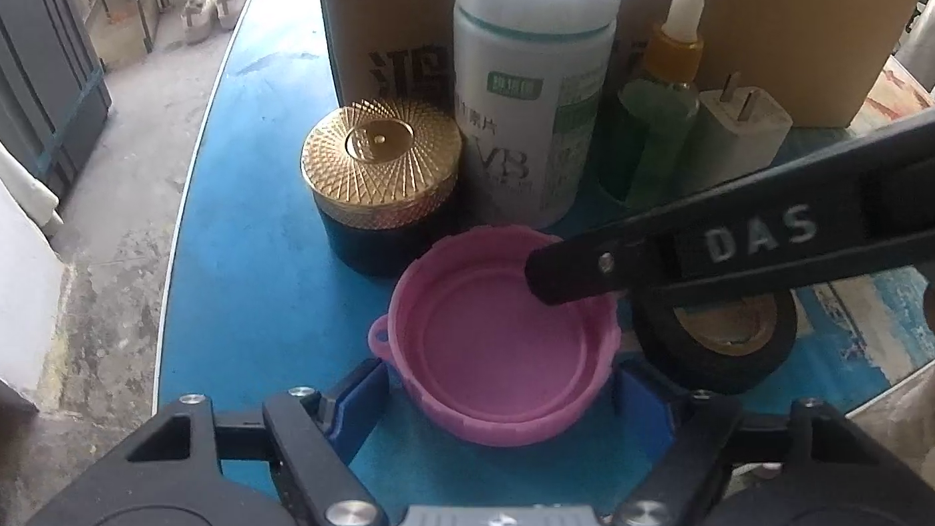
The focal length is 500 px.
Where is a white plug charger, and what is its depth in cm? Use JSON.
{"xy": [740, 130], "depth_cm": 17.8}
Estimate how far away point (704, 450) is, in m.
0.072
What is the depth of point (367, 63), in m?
0.175
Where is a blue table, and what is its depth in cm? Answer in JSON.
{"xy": [255, 265], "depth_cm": 18.2}
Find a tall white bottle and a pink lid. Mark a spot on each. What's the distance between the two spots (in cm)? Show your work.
Tall white bottle: pixel (535, 90), depth ≈ 13.8 cm
Pink lid: pixel (495, 350), depth ≈ 13.6 cm
Gap in the image plane ≈ 7.4 cm
Depth gap = 13.8 − 13.6 = 0.2 cm
Total distance = √(gap in the image plane² + depth gap²) = √(7.4² + 0.2²) = 7.4 cm
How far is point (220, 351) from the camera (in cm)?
15.7
